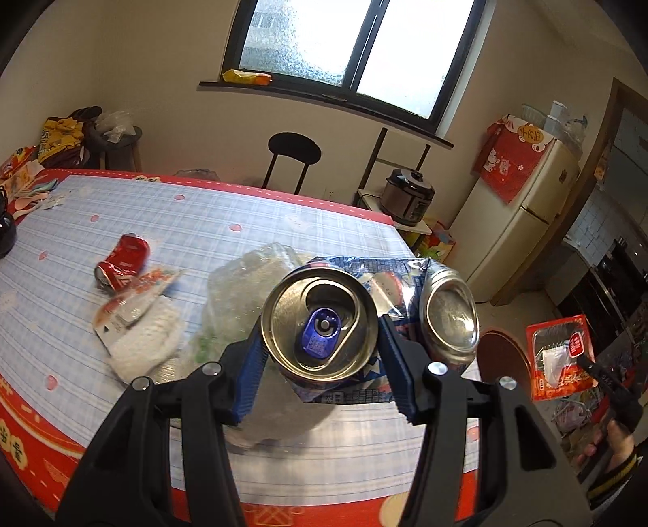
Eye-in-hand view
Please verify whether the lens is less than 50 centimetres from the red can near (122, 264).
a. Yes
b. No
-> a. Yes
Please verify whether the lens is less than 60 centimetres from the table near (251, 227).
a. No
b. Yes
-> b. Yes
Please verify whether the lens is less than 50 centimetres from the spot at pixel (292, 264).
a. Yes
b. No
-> a. Yes
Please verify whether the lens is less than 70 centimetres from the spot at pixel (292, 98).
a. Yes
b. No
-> b. No
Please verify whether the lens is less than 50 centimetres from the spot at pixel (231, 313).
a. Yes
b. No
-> a. Yes
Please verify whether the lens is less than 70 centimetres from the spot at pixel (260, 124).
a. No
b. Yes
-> a. No
